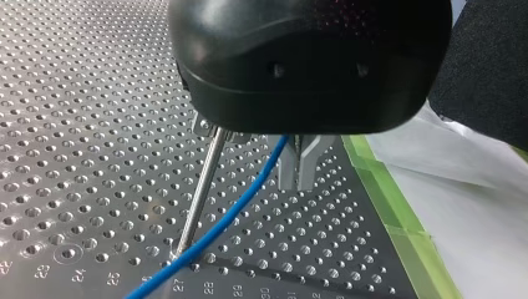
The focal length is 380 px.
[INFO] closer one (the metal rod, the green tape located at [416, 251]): metal rod
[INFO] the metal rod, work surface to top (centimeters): 10.6
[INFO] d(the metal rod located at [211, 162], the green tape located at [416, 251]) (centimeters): 24.0
